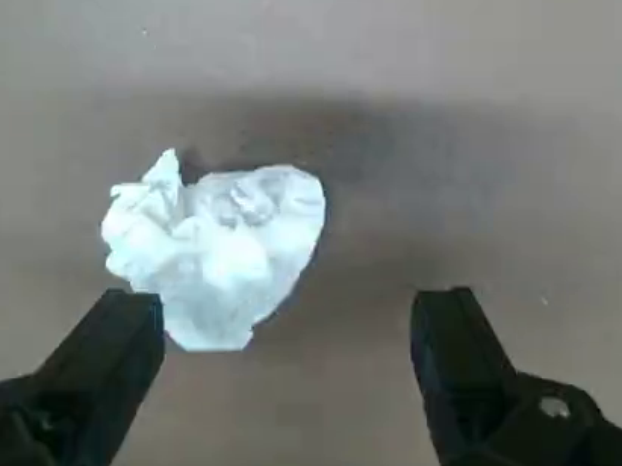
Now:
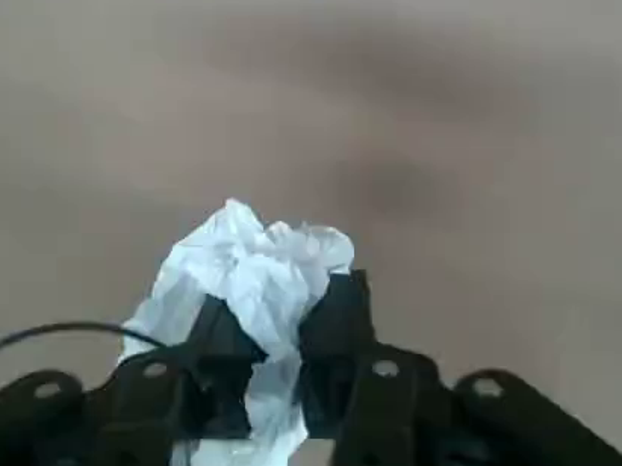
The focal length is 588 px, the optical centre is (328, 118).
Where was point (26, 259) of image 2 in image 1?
out of view
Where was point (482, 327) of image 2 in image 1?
out of view
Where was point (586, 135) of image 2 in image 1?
out of view
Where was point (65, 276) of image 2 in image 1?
out of view
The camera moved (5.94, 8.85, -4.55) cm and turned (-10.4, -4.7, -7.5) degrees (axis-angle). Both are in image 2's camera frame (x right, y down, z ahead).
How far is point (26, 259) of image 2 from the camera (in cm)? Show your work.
In image 1: out of view, so can't triangulate
Depth ≈ 34.7 cm
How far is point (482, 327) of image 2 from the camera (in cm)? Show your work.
In image 1: out of view, so can't triangulate
Depth ≈ 34.1 cm
